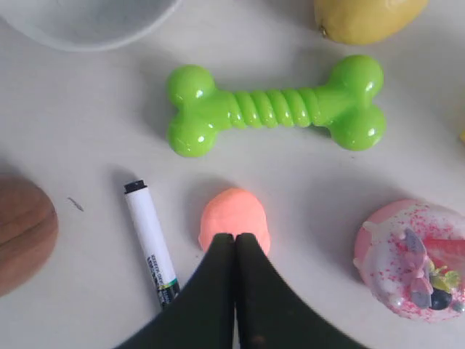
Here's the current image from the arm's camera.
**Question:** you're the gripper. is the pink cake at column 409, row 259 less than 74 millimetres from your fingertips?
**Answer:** no

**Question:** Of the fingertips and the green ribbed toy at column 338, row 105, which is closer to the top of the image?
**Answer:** The green ribbed toy at column 338, row 105 is closer to the top edge than the fingertips.

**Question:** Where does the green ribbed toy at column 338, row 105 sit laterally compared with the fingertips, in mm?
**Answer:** 63 millimetres right.

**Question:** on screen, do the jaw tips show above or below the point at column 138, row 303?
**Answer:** The jaw tips appear above the point at column 138, row 303 in the photo.

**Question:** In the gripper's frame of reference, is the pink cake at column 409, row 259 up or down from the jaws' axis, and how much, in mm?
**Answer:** It's 43 millimetres down in the gripper's frame.

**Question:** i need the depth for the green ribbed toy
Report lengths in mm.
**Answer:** Looks like 212 millimetres.

